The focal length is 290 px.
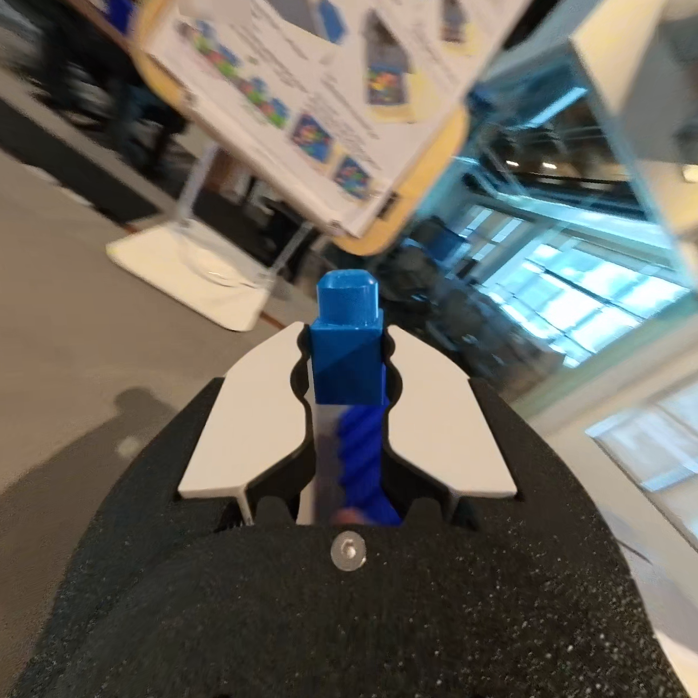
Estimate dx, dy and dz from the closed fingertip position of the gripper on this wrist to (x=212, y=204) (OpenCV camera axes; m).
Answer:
(-0.643, -0.676, 1.243)

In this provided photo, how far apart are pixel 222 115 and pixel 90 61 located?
1843mm

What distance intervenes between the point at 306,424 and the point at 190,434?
29 mm

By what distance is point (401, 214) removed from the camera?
15.78 inches

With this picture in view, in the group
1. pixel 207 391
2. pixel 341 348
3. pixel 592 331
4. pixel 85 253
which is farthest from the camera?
pixel 592 331

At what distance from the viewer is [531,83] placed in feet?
8.99

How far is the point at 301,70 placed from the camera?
0.32m

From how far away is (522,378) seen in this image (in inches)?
148.69

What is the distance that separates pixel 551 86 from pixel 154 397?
3.94 metres

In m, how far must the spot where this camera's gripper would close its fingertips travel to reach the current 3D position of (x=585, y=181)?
5.51

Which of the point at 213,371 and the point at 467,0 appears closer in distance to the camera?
the point at 213,371

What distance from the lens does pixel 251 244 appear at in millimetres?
1355

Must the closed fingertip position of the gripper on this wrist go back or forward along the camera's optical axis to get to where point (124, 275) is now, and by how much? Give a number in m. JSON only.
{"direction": "forward", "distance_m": 0.164}

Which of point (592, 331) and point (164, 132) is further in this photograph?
point (592, 331)

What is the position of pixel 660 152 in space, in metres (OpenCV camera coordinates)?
(2.335, -1.478, 2.199)

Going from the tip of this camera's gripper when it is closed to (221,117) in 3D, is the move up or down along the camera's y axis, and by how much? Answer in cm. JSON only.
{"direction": "up", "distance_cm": 24.3}

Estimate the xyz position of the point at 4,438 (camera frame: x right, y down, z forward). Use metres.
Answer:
(-0.193, 0.050, 0.164)

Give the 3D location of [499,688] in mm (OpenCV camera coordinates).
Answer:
(18, 42, 36)

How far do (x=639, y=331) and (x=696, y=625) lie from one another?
347.7 cm

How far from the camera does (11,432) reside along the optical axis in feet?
0.55

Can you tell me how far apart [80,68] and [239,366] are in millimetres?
2326

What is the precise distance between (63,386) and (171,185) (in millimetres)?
2811

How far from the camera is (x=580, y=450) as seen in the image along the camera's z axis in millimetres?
3391

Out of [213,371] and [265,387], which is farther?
[213,371]

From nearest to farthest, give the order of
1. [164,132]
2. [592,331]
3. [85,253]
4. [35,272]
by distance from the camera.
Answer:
[35,272] → [85,253] → [164,132] → [592,331]

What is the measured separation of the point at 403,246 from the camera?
3.81 meters

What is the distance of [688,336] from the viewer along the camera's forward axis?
300.4 centimetres
